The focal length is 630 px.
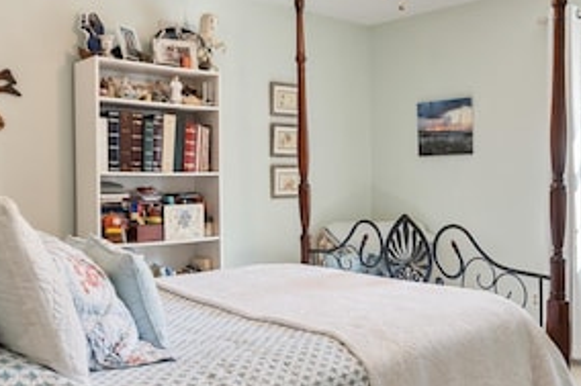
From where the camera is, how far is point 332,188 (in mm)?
5033

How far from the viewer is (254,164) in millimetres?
4617

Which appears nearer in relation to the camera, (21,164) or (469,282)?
(21,164)

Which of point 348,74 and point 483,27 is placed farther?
point 348,74

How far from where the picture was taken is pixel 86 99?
3.80 m

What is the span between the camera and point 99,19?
12.9 ft

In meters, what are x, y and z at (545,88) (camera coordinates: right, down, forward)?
(1.68, -0.69, 3.92)

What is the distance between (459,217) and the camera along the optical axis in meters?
4.54

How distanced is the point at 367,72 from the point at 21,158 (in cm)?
267

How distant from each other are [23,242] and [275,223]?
3.34 metres

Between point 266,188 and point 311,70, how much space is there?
1002 mm

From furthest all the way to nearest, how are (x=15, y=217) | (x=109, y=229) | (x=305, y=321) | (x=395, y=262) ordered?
(x=395, y=262)
(x=109, y=229)
(x=305, y=321)
(x=15, y=217)

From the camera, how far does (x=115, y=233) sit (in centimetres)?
376

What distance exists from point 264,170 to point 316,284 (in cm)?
210

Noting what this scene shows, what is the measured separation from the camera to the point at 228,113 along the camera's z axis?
176 inches

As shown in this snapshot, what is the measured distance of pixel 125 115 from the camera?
382cm

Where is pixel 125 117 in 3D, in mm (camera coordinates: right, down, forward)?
(-889, -423, 3815)

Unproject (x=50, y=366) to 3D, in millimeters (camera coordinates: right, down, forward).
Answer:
(-461, 347, 1362)

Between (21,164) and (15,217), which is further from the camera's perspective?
(21,164)

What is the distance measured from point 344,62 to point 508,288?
2.24 meters

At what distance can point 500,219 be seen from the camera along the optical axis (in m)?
4.24

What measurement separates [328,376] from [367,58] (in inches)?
159

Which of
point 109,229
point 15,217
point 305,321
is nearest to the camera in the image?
point 15,217
